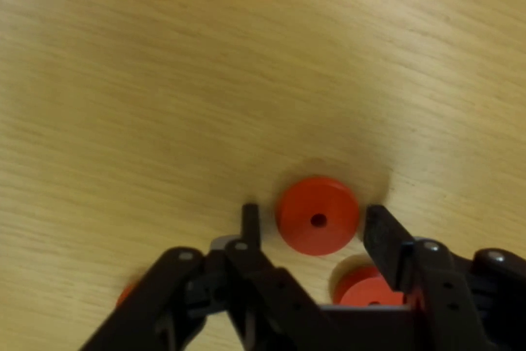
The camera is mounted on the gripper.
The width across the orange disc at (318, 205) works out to 37 millimeters.
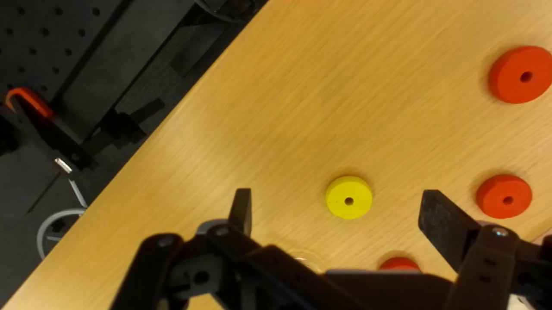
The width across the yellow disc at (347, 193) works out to 37 millimeters.
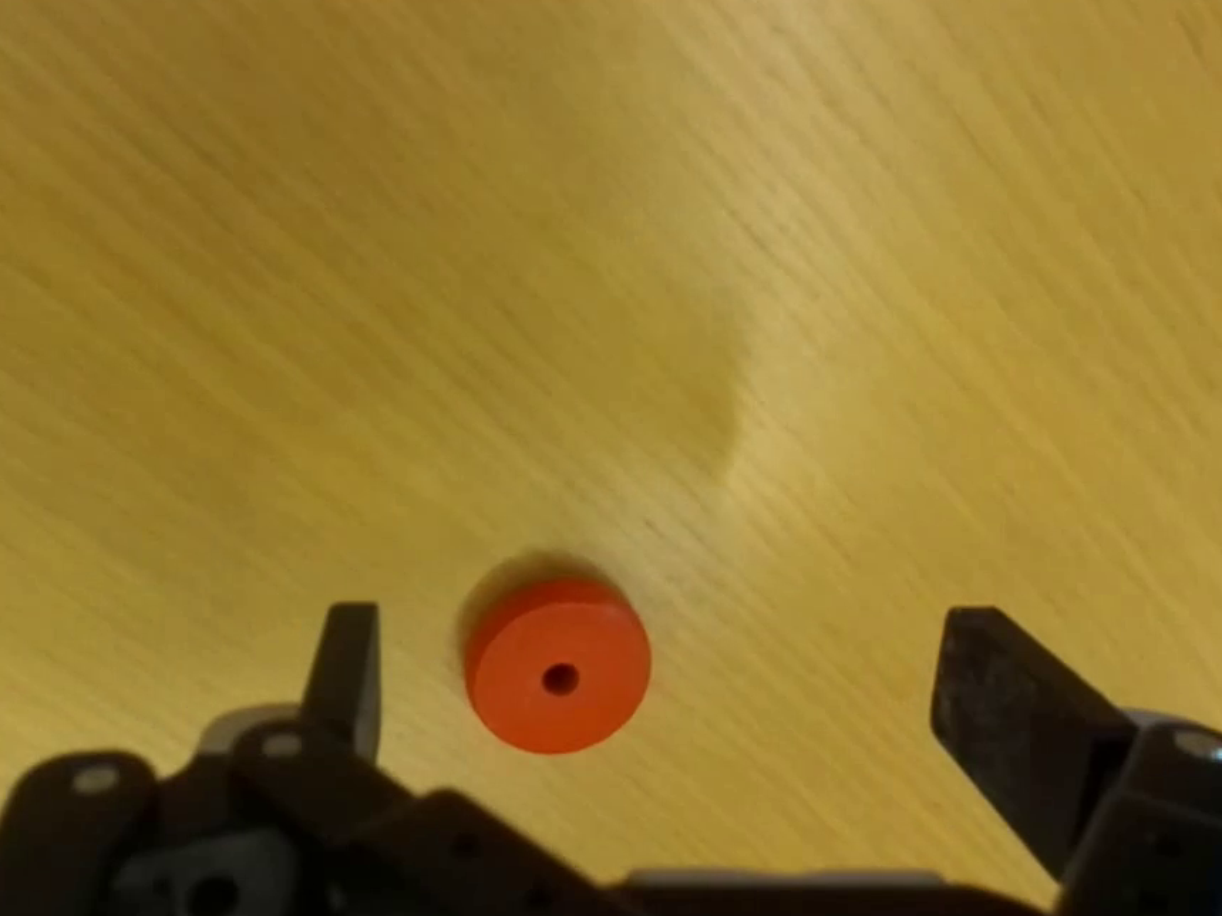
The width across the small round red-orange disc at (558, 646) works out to 36 millimeters.
